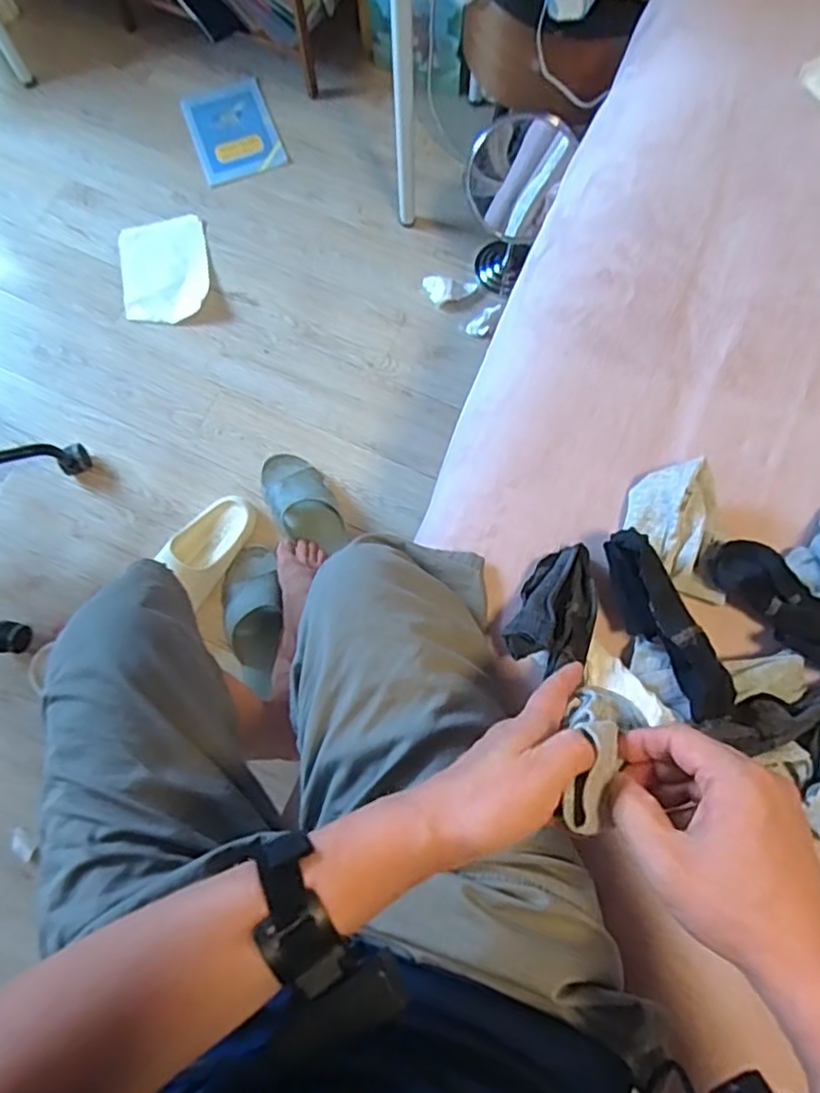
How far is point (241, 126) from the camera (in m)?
1.42
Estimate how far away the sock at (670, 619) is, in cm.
53.3
